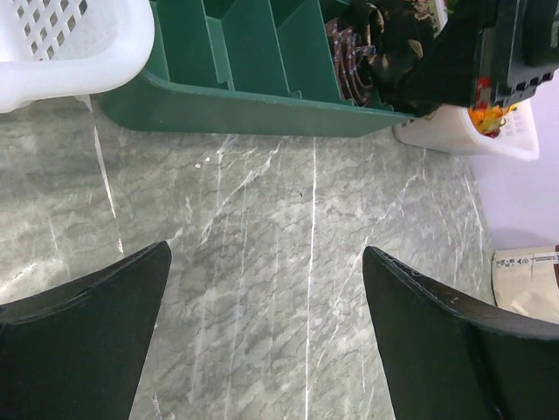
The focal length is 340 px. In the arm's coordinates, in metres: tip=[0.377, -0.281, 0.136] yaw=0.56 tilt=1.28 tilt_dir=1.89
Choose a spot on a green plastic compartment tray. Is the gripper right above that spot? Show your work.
Green plastic compartment tray: pixel (236, 66)
Going straight down, the gripper lands at: (164, 277)
Offset right in the image: about 0.033 m
Offset up in the image: about 0.181 m
Image right, in the arm's axes = (cos(yaw), sin(yaw)) = (cos(0.56), sin(0.56)) = (0.847, 0.531)
Image up, in the arm's axes = (-sin(yaw), cos(yaw)) = (-0.531, 0.847)
Move = offset right * image right + offset up * image up = 0.033 * (0.847, 0.531) + 0.181 * (-0.531, 0.847) = (-0.068, 0.171) m
New position = tip + move = (0.377, -0.281) + (-0.068, 0.171) = (0.309, -0.110) m
Length of the move = sqrt((-0.068)^2 + 0.171^2) = 0.184 m
Lined up (within 0.02 m)? 0.184 >= 0.02, so no
